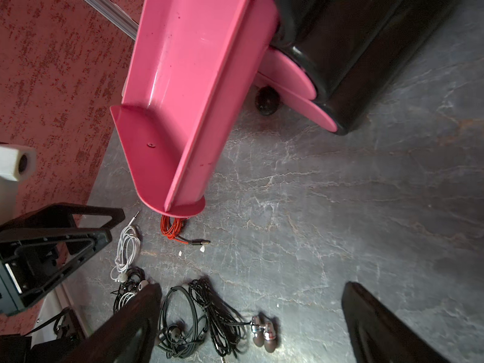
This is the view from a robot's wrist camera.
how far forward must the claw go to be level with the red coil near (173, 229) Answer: approx. 17.7 centimeters
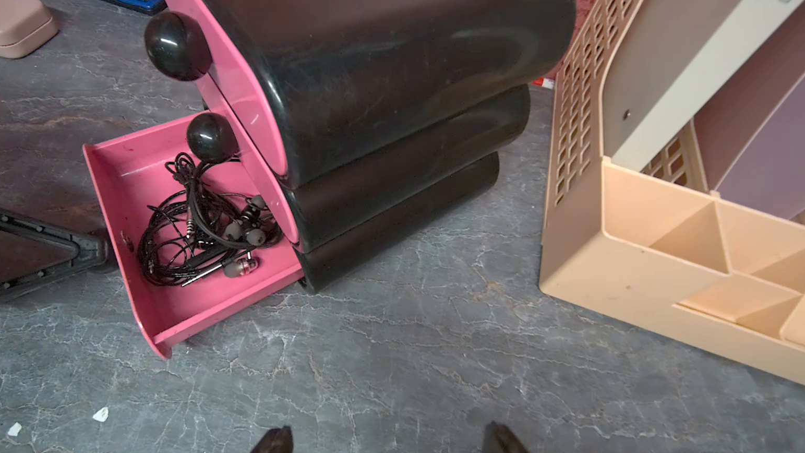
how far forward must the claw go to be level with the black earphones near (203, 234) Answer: approx. 18.3 centimeters
